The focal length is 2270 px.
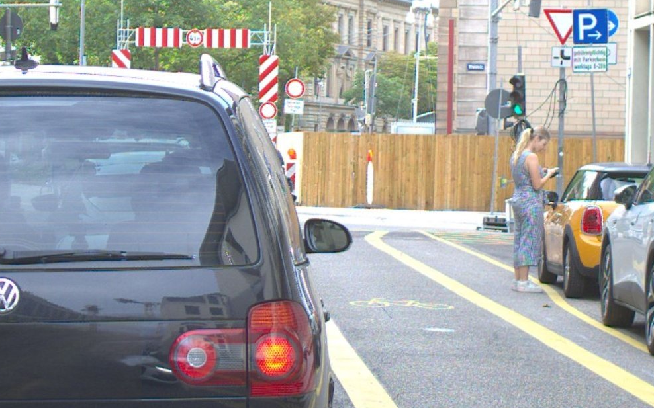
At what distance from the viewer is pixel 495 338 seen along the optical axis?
60.1ft

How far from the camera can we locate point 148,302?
5.82 metres

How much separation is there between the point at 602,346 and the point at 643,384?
281 centimetres

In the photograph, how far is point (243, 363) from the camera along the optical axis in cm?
589

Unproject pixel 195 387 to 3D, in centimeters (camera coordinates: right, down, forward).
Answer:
(-34, 47, 581)

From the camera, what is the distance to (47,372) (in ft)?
19.1

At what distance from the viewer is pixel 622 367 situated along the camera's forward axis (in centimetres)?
1625

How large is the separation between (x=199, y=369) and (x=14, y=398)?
1.59ft

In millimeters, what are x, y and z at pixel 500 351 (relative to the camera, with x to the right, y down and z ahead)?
(1296, 1101, 17105)

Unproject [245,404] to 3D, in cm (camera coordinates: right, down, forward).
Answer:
(-21, 51, 584)

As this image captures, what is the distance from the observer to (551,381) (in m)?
15.1

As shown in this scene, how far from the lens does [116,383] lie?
579cm

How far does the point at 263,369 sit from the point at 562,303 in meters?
17.1

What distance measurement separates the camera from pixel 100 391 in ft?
19.3

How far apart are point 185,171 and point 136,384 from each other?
56 cm

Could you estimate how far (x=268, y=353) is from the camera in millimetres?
5873
